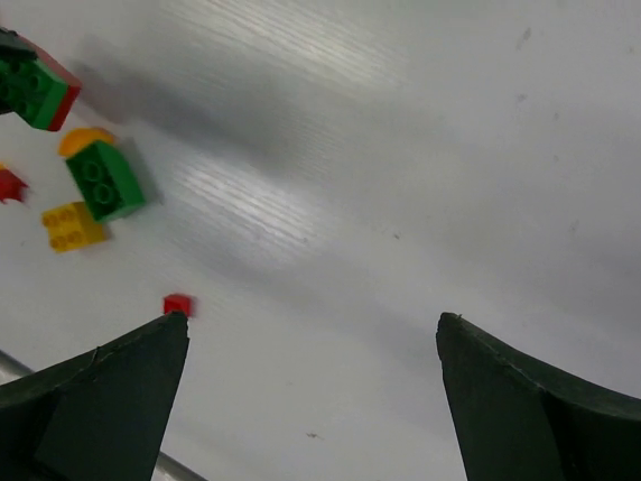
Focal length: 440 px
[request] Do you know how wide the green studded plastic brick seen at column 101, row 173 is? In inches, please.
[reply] Something like 1.4 inches.
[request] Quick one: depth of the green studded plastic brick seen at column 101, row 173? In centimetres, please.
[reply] I'd estimate 29.0 centimetres.
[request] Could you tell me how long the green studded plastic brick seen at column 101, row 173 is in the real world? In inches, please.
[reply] Around 2.0 inches, longest side.
